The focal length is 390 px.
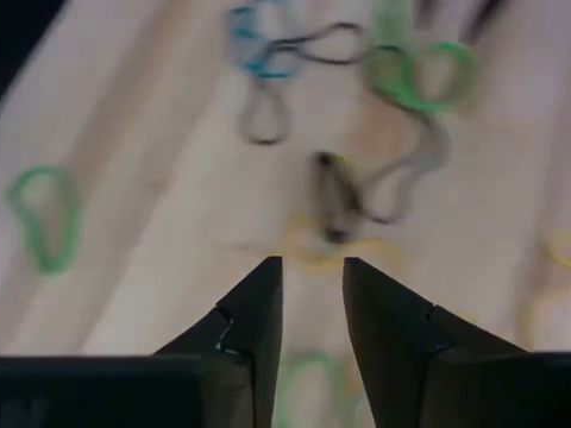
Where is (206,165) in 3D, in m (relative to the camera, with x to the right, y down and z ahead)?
(-0.053, -0.032, 0.257)

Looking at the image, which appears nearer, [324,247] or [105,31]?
[324,247]

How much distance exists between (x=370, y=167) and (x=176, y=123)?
135 mm

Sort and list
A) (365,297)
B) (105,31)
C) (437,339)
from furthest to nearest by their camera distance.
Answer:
(105,31) → (365,297) → (437,339)

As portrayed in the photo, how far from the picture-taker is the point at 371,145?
0.851 feet

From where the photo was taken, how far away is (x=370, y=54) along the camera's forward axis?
278 millimetres

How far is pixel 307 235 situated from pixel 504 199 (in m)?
0.130

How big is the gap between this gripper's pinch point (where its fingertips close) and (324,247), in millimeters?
133

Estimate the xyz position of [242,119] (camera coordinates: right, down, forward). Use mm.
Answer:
(-30, -65, 266)

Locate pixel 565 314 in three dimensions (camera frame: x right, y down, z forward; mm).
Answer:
(167, 60, 229)

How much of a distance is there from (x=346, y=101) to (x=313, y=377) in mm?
180

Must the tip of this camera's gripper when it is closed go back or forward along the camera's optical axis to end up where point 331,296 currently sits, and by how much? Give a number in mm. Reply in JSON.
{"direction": "forward", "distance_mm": 125}

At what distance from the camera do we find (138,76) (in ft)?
0.906

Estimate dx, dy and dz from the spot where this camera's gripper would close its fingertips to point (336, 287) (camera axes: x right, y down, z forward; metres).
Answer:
(0.021, 0.026, 0.126)

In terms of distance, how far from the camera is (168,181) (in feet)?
0.837

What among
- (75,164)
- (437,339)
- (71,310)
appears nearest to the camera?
(437,339)

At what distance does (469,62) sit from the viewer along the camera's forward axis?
0.903 ft

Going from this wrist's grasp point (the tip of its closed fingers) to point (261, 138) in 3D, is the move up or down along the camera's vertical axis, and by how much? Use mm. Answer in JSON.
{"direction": "up", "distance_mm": 69}

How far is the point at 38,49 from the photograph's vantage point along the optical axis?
11.13 inches

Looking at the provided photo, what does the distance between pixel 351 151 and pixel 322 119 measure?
30 millimetres

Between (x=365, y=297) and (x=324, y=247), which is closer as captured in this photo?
(x=365, y=297)

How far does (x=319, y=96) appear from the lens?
0.270m

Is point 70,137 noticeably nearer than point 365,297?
No

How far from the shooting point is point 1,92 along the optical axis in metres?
0.272

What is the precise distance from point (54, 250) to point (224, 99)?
0.490ft

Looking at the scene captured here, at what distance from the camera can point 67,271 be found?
0.789ft

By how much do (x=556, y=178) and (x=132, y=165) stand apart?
0.280 metres
